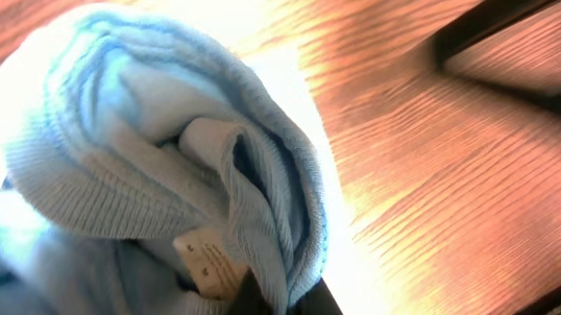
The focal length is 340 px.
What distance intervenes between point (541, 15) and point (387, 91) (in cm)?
16.7

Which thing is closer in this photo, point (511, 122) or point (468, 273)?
point (511, 122)

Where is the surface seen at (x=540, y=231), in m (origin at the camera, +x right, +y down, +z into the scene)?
(0.276, 0.078, 0.349)

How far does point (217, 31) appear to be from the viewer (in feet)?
0.787

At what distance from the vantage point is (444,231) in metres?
0.321

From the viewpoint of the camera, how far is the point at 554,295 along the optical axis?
36.7 centimetres

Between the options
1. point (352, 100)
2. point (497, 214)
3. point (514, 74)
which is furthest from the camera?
point (497, 214)

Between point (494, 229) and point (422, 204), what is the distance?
94 millimetres

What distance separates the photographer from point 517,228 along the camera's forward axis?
34.1cm

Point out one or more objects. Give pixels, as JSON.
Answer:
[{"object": "light-blue T-shirt", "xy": [111, 156]}]

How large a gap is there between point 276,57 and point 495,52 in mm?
200

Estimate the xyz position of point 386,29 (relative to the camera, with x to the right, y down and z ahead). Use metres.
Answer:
(0.084, -0.102, 0.267)

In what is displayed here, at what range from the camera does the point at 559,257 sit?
1.190 ft

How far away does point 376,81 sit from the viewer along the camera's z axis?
27.4 cm

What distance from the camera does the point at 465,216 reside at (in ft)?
1.059

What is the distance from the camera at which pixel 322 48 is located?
0.850 feet

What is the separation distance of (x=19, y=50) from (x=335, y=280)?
0.290 metres

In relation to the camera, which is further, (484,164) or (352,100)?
(484,164)
